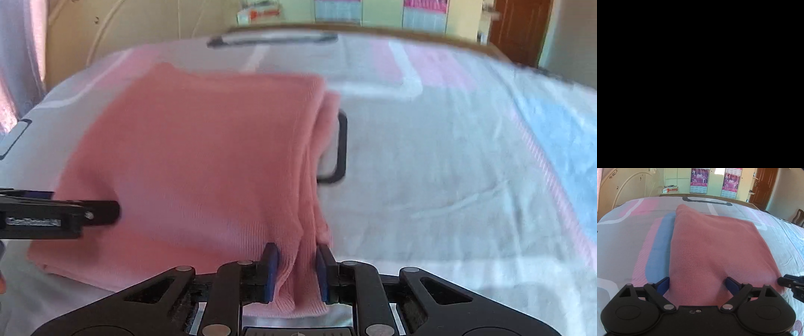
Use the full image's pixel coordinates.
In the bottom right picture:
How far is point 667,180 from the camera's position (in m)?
1.758

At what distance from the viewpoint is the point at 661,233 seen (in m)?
0.255

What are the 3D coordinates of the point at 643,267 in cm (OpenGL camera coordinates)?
(-11.9, -3.2, -18.0)

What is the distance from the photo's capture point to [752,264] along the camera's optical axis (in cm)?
16.5

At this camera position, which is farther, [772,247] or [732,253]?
[772,247]

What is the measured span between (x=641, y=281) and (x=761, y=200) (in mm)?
3797

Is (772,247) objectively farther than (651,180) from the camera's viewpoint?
No

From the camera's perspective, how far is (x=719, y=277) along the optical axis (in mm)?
135

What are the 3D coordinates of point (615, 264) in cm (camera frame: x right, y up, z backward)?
(-19.8, -2.6, -16.8)

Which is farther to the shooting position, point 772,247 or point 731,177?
point 731,177

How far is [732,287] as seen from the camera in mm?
108

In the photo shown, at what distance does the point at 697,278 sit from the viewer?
12.2cm

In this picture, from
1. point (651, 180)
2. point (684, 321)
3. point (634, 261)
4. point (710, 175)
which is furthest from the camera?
point (710, 175)

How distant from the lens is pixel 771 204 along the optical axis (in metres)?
2.616

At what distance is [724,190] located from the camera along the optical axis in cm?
204.3

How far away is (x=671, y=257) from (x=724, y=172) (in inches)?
97.69

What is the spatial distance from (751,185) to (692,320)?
340.0 centimetres

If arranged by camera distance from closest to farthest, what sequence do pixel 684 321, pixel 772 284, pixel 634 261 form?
1. pixel 684 321
2. pixel 772 284
3. pixel 634 261

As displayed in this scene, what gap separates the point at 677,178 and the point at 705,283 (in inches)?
95.91

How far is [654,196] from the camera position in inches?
52.72

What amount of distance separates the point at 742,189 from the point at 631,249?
107.29 inches

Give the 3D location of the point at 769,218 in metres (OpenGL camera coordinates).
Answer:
(0.406, 0.202, -0.454)

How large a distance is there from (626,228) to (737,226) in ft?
1.107
